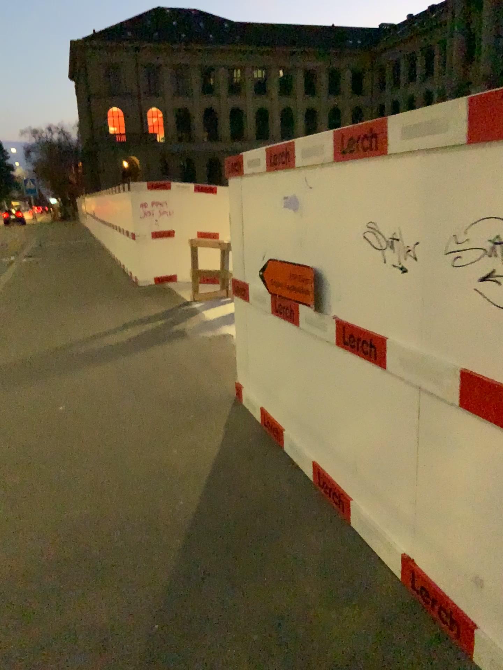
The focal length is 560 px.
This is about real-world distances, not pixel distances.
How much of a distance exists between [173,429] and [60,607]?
1.97 m

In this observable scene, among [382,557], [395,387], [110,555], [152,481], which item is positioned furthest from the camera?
[152,481]

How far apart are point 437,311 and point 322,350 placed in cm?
115

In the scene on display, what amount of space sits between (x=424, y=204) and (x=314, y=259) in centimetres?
111

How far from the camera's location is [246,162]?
4.14 metres

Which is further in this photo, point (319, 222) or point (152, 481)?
point (152, 481)

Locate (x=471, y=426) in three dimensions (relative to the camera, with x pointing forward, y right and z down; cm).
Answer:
(206, 81, 36)

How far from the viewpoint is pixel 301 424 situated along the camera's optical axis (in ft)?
12.1

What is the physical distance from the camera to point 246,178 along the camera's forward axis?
414 centimetres

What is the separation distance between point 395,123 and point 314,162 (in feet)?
2.81

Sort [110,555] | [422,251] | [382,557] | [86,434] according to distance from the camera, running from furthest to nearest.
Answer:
[86,434]
[110,555]
[382,557]
[422,251]

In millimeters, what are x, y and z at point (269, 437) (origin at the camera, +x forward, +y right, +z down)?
(4258, 148, 835)

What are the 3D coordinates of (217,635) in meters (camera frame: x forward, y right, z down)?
(2.37, -0.14, 1.31)

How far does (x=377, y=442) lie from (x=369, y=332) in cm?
55

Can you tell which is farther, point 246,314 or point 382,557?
point 246,314

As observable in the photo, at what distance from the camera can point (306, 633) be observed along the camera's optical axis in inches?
92.7

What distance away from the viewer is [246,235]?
430 centimetres

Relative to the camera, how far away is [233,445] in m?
4.16

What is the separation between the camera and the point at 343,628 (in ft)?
7.78

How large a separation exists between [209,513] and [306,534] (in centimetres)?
60

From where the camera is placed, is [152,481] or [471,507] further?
[152,481]

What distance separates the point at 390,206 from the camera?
240 cm

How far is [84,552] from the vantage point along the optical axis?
9.82ft
